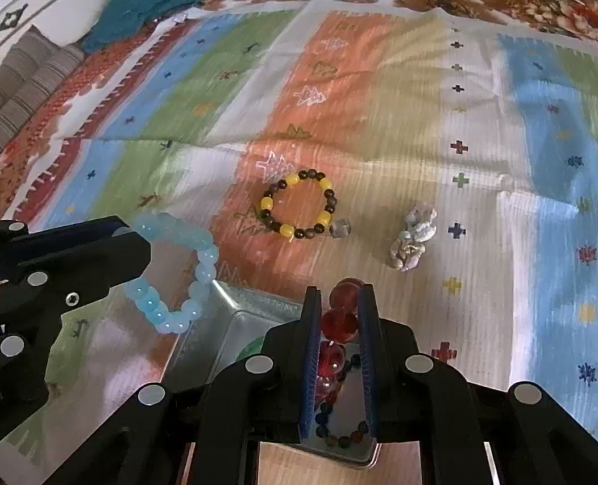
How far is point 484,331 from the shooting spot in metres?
0.237

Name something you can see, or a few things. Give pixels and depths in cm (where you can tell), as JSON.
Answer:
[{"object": "multicoloured bead bracelet", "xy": [340, 429]}, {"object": "red bead bracelet", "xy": [340, 327]}, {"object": "shiny metal tray", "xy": [244, 316], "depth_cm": 27.4}, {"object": "ring", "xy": [175, 276]}]

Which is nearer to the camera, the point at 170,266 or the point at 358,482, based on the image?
the point at 358,482

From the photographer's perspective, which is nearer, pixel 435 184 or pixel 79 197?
pixel 435 184

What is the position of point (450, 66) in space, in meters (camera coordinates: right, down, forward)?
(0.210, -0.250, 0.417)

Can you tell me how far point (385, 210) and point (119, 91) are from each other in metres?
0.519

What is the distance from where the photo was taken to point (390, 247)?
0.989 ft

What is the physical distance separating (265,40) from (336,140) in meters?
0.285

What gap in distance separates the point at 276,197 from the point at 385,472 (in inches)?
10.56

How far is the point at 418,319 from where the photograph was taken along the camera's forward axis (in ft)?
0.865

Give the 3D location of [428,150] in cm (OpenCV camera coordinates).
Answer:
(13.6, -9.7, 34.4)

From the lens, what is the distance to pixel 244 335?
0.882 ft

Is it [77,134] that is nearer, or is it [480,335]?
[480,335]

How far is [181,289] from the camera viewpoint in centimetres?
30.0

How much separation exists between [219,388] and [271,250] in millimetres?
249

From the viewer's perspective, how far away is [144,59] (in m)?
0.575

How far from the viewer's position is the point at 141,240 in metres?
0.119

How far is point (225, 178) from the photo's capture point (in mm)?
372
